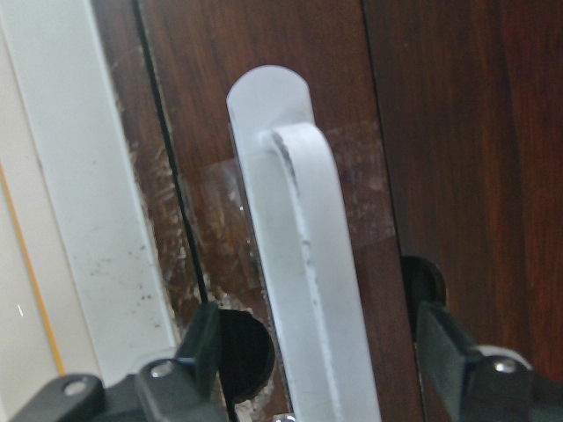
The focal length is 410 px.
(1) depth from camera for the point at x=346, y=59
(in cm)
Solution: The estimated depth of the point at x=346, y=59 from the camera is 15.4cm.
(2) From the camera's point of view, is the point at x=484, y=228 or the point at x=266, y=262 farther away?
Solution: Seen from the camera, of the point at x=266, y=262 and the point at x=484, y=228 the further one is the point at x=484, y=228.
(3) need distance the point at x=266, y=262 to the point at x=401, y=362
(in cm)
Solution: Between the point at x=266, y=262 and the point at x=401, y=362, the distance is 7.8cm.
